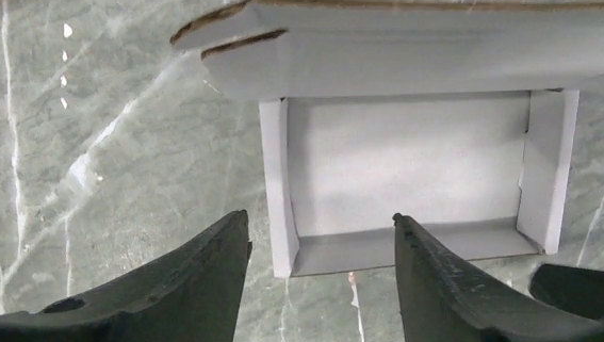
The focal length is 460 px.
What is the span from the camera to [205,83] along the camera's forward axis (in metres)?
0.204

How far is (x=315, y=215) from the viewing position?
0.224 metres

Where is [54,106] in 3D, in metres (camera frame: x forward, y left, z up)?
(0.203, 0.104, 0.028)

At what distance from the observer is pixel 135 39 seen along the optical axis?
19.7 cm

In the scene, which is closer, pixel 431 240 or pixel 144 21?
pixel 431 240

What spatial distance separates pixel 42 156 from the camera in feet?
0.687

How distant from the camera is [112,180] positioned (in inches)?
8.42

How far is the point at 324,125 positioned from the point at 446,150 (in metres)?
0.061

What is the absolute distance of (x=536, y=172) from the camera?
0.695ft

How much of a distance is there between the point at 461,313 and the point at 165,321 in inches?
1.98

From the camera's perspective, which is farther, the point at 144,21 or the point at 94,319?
the point at 144,21

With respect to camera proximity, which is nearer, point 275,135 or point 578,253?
point 275,135

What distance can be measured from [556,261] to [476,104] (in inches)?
4.02

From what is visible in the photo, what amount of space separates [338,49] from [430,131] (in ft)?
0.382

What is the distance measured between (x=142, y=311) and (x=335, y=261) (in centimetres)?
16.3

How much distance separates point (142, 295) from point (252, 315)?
162 millimetres

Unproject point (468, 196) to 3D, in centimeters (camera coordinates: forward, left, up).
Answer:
(22.5, -8.4, -1.3)

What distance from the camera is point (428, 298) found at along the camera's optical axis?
0.094 meters

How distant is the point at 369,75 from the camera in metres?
0.145

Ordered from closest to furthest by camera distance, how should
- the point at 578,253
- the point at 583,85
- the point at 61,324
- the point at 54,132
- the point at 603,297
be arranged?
the point at 61,324, the point at 603,297, the point at 583,85, the point at 54,132, the point at 578,253

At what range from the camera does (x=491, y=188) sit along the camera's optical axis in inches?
8.84

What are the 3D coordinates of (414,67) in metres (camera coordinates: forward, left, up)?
(0.134, -0.034, 0.031)

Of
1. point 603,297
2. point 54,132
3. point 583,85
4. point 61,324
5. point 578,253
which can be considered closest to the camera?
point 61,324
